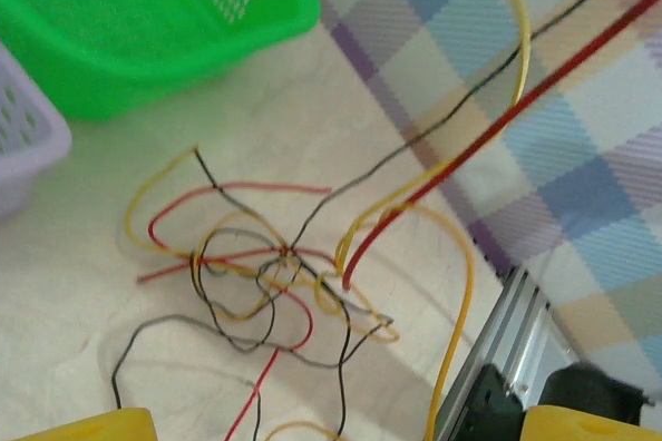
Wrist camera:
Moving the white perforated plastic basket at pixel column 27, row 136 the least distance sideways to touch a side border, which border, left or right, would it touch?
left
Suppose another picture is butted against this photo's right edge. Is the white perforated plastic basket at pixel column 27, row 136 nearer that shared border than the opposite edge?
no
